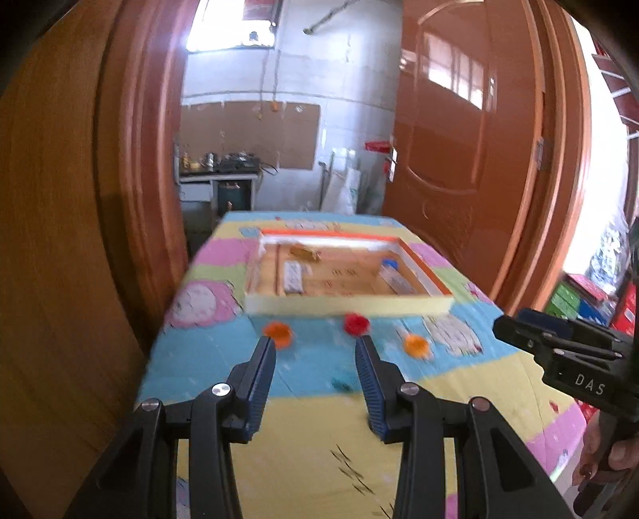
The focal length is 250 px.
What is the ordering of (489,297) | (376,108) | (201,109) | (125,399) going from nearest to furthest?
(125,399)
(489,297)
(201,109)
(376,108)

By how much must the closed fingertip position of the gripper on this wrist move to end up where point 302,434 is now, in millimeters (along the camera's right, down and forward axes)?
(-12, 93, 41)

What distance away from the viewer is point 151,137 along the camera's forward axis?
207 mm

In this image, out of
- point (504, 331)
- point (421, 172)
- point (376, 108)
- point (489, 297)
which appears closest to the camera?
point (504, 331)

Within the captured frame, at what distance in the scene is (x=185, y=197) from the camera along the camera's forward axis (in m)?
1.589

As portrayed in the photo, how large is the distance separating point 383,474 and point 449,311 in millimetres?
282

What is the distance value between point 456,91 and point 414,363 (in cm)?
96.5

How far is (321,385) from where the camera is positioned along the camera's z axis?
21.9 cm

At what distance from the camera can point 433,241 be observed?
35.68 inches

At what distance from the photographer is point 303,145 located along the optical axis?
79.58 inches

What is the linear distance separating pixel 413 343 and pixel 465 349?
86mm

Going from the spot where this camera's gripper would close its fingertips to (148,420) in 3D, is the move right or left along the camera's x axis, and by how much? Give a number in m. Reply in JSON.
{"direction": "left", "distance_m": 0.053}

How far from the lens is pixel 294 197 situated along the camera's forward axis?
7.245 feet

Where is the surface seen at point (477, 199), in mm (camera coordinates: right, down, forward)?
(525, -263, 650)

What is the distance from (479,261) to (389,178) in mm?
719

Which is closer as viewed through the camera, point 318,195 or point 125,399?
point 125,399

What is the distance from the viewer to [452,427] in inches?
2.40

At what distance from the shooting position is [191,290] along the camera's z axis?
0.318 meters

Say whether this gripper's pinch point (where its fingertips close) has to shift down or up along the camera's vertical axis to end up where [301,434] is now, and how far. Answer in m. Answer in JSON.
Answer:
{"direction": "down", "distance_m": 0.093}

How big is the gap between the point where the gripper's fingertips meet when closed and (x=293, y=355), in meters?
0.129

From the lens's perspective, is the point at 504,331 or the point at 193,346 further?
the point at 193,346

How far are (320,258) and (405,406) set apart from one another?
1.265 ft

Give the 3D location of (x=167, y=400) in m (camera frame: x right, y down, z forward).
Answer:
(-0.137, 0.110, 0.172)

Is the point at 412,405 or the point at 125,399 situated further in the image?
the point at 125,399

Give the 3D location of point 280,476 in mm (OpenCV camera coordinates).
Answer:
(-28, 146, 137)

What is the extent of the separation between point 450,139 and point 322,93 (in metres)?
1.654

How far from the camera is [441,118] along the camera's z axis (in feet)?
2.389
